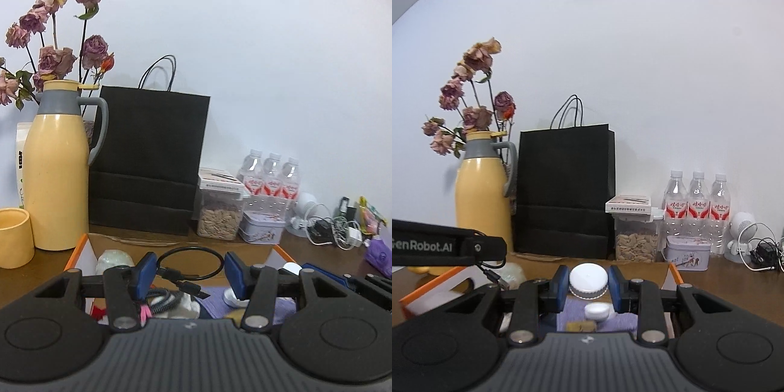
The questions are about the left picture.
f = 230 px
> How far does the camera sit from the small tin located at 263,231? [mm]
539
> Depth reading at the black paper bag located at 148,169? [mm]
491
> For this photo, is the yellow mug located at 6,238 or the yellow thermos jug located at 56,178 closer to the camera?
yellow mug
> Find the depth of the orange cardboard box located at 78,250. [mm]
263
